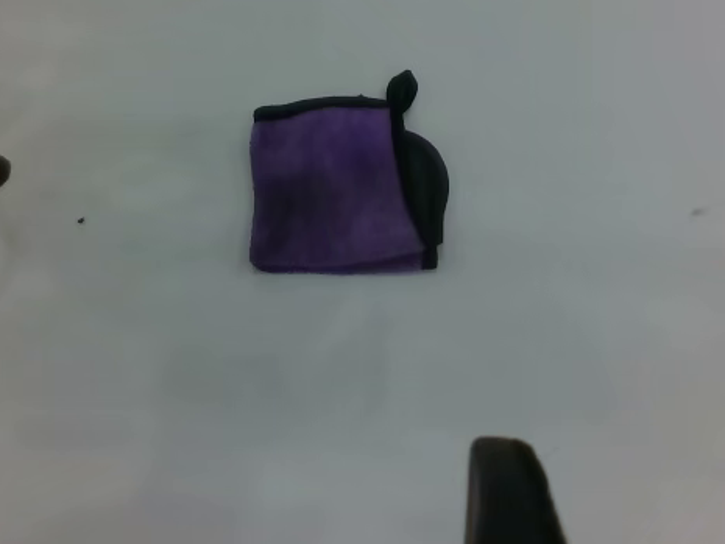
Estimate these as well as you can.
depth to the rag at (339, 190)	57.6 cm
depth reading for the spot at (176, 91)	63.0 cm
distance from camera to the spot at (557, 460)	49.7 cm
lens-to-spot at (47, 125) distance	61.5 cm
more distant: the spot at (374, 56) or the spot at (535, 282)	The spot at (374, 56)
